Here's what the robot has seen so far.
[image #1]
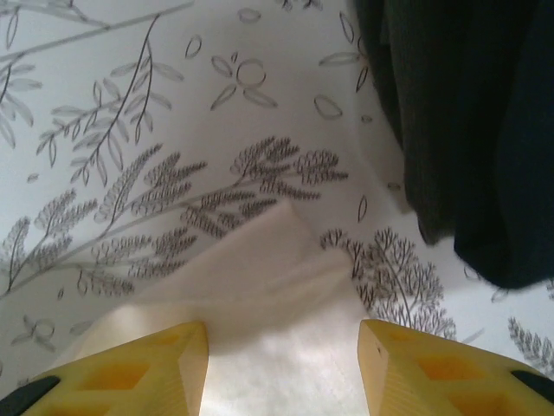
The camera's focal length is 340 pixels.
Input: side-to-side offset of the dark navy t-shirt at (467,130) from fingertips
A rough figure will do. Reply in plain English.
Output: Close to 38 mm right.
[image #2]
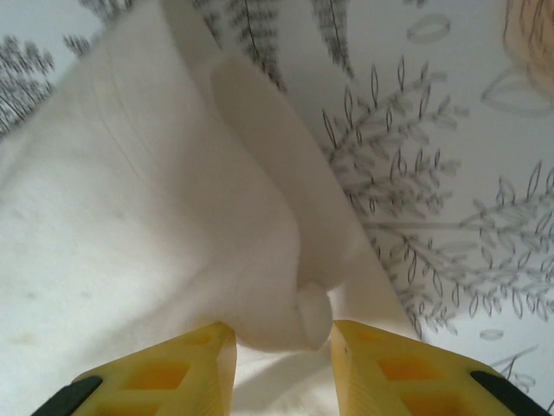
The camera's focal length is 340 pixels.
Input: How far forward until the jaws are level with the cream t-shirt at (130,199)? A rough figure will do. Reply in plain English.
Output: Close to 13 mm.
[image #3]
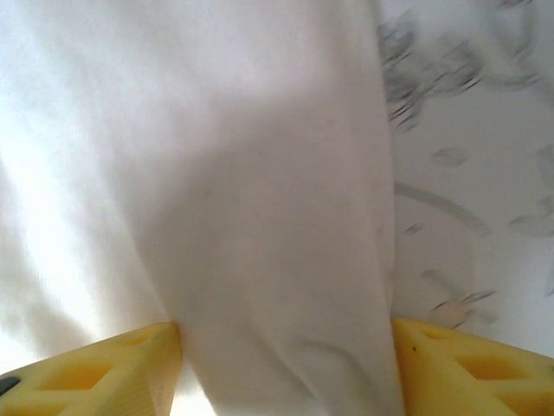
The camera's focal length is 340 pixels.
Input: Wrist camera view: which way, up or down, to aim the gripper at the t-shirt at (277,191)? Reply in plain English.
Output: Up in the wrist-cam view.
